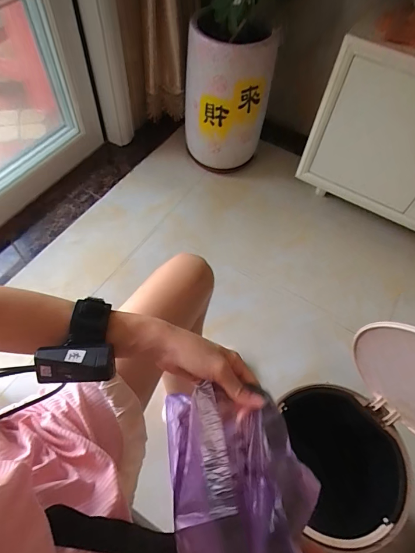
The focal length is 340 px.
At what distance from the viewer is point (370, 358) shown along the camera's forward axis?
534 millimetres

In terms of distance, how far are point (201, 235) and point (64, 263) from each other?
0.438m

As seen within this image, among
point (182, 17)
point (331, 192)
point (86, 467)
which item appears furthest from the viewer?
point (182, 17)

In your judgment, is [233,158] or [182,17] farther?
[182,17]

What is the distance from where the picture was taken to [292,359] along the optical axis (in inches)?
38.61

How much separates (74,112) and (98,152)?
280 mm

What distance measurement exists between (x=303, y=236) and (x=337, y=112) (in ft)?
1.203

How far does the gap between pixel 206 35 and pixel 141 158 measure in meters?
0.449

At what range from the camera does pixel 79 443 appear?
399 mm

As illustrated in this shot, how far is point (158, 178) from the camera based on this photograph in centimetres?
118.5

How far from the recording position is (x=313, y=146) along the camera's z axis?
3.533 feet

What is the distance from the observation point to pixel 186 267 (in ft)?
1.705

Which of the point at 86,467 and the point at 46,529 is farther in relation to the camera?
the point at 86,467

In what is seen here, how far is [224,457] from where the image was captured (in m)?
0.336

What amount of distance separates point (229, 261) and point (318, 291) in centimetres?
28.5

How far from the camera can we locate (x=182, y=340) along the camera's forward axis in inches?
13.82

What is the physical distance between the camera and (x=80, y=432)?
0.414 metres

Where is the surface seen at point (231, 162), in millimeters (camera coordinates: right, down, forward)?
(81, -392, 1205)

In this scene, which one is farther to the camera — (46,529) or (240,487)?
(240,487)

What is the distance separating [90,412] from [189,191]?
2.773 feet

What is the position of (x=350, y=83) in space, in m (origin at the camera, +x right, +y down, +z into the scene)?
(0.370, -0.500, 0.914)

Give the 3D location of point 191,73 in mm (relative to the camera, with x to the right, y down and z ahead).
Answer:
(-46, -581, 1012)

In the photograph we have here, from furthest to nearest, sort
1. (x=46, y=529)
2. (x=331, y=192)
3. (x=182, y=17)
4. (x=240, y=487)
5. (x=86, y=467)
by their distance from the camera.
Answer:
(x=182, y=17)
(x=331, y=192)
(x=86, y=467)
(x=240, y=487)
(x=46, y=529)
